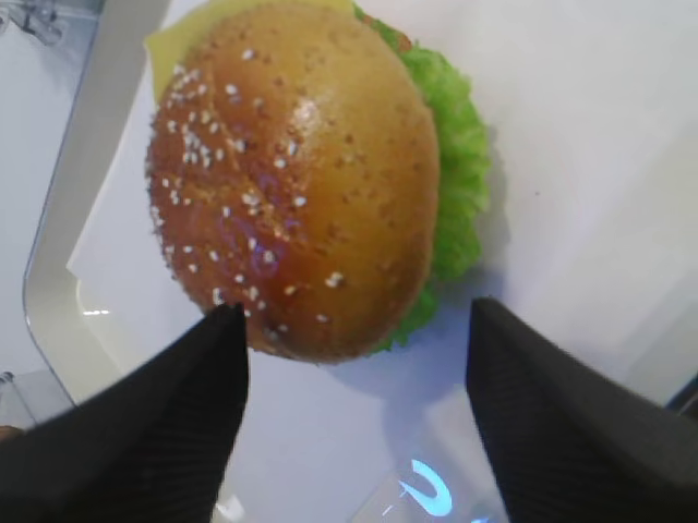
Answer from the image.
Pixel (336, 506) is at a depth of 214 mm.
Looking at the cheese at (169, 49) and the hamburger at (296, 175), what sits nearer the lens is the hamburger.
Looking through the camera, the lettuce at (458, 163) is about 151 mm away.
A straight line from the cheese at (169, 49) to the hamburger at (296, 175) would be 85 mm long.
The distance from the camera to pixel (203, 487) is 93 mm.
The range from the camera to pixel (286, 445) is 227 mm.
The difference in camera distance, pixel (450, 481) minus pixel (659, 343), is 40 mm.
